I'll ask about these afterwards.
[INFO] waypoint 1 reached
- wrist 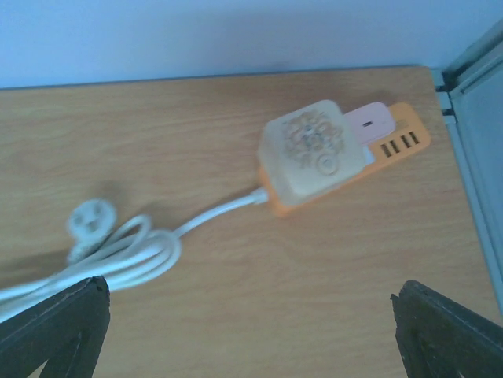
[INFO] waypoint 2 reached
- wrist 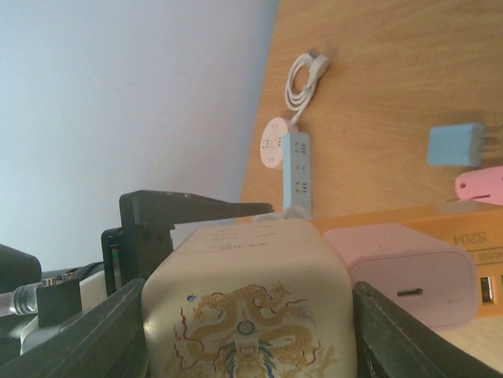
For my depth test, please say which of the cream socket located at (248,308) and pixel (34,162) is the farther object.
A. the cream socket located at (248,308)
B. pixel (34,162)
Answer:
B
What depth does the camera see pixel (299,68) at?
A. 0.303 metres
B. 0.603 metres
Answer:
B
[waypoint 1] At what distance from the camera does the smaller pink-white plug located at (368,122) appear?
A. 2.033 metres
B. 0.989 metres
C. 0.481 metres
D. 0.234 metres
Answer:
D
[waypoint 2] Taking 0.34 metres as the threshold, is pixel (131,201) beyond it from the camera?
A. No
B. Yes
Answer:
A
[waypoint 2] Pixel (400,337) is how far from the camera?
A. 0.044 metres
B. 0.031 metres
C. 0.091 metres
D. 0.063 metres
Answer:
D
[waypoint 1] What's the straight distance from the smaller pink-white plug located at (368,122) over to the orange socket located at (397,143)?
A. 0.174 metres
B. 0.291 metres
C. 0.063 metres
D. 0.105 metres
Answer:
C
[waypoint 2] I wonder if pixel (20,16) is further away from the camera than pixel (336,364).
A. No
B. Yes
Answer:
B
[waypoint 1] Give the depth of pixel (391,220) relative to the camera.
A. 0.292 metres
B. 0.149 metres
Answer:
A
